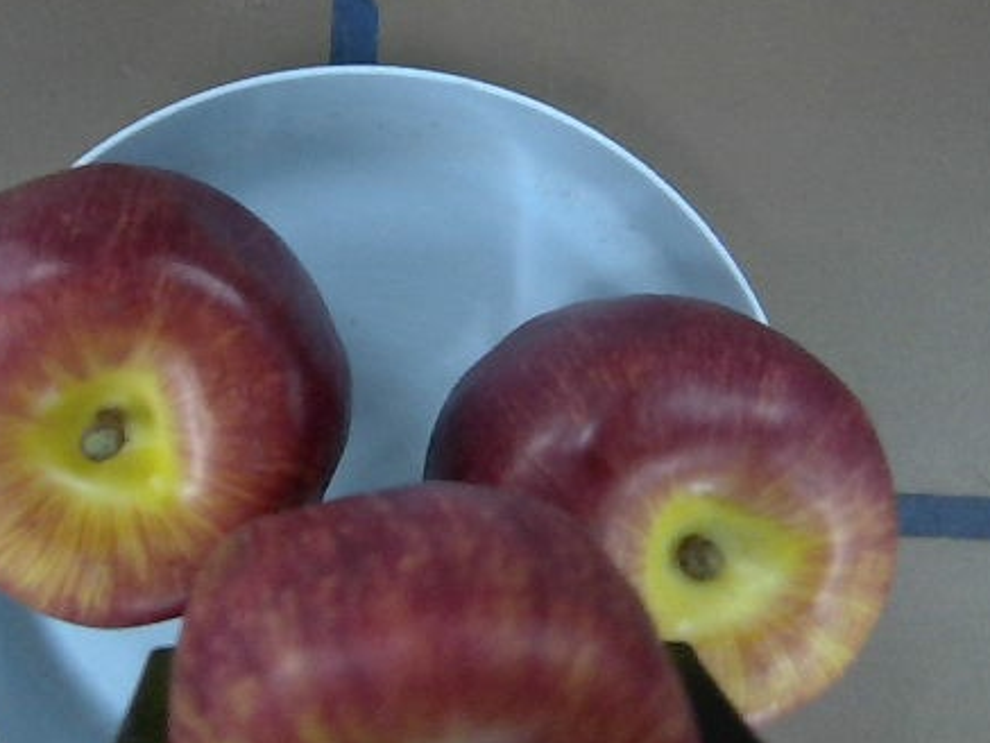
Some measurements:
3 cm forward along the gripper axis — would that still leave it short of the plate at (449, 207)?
yep
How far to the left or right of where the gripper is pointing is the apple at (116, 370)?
About 1.8 in left, I think.
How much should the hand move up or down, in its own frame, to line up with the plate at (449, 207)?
You'd move 3.0 in up.
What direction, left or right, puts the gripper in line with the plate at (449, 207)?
That's right.
